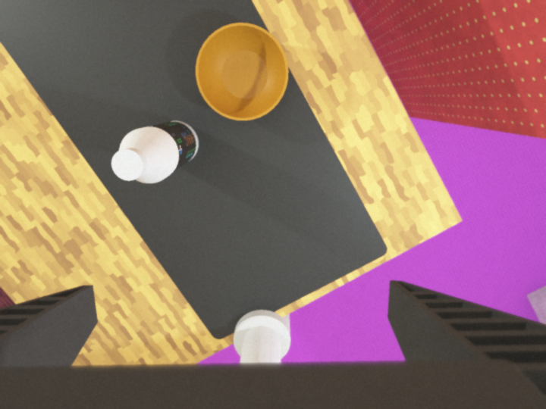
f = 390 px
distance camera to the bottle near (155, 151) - 16 inches.
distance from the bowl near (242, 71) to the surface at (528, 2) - 16 inches.
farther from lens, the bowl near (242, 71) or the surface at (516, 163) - The surface at (516, 163).
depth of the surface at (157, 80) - 21 inches.
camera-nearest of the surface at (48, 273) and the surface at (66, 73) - The surface at (66, 73).
